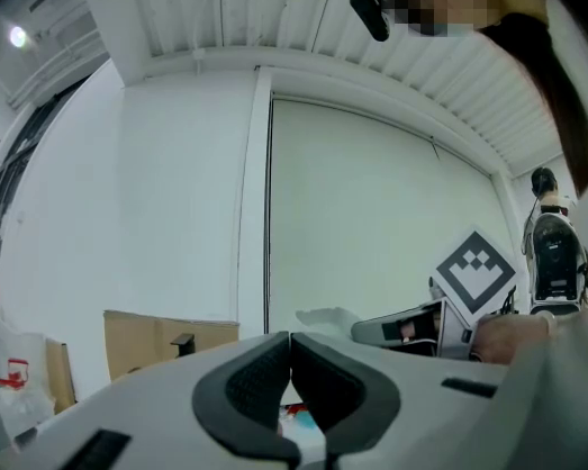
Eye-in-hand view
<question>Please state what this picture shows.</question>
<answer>The picture shows a low, wide-angle view of a white-walled indoor space with a corrugated ceiling, with two black gripper fingers at the bottom centre above a pale surface.</answer>
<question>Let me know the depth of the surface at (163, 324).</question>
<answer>0.482 m.</answer>
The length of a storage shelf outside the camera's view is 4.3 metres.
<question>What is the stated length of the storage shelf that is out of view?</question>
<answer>The stated length of the storage shelf is 4.3 metres.</answer>
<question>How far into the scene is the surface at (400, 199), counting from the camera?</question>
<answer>1.137 m.</answer>
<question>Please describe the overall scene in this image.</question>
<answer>Two dark gripper fingers extend over a pale surface in a tall room with white walls and a ribbed white ceiling. A brown cardboard piece and a white plastic bag with a red mark are on the left, while a tilted black-and-white square marker stands on the right near a hand. Further right, there is a piece of black-and-white equipment.</answer>
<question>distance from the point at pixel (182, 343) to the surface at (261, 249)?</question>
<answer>0.412 m.</answer>
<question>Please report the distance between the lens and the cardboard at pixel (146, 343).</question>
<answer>0.443 m.</answer>
